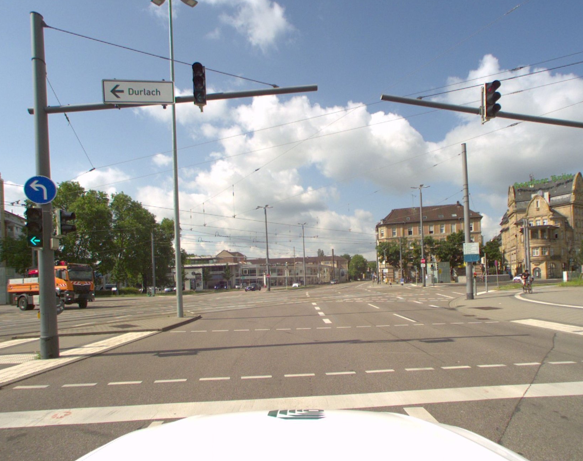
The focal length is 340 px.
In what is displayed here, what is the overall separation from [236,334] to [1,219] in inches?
3050

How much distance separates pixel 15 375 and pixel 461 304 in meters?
20.0

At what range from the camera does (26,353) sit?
7941 mm

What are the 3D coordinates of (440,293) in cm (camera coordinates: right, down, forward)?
(1328, 559, 3017)

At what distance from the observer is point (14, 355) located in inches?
298

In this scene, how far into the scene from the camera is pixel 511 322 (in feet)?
39.2

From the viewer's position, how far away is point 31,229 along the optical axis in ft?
189

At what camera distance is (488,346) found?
7.58 metres

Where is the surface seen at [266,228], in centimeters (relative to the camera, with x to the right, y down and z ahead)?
(-410, -19, 5682)

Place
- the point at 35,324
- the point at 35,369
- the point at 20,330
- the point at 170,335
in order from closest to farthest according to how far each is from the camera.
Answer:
1. the point at 35,369
2. the point at 170,335
3. the point at 20,330
4. the point at 35,324

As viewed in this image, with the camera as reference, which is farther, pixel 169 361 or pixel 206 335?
pixel 206 335

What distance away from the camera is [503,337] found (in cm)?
882

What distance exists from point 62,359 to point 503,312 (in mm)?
16115

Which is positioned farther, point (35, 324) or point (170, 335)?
point (35, 324)

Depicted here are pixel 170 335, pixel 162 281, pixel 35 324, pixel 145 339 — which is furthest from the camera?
pixel 162 281

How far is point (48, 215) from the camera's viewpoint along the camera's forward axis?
199 ft

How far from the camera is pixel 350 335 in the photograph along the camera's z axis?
31.2 ft

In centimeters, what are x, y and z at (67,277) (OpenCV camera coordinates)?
(-1682, 349, 2563)

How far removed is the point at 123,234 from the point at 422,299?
59.7 m

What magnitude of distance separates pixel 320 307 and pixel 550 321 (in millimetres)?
11093

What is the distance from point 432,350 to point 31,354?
911cm

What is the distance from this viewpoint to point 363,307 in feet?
64.0

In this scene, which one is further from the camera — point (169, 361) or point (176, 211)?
point (176, 211)
